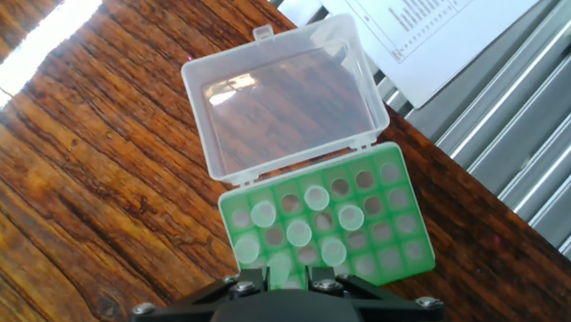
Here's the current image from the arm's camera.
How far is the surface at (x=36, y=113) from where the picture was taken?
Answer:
The scene depth at the surface at (x=36, y=113) is 0.417 metres.
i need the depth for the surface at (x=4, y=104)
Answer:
Seen from the camera, the surface at (x=4, y=104) lies at a depth of 0.418 metres.
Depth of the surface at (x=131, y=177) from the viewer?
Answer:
The surface at (x=131, y=177) appears at a camera distance of 0.418 metres.
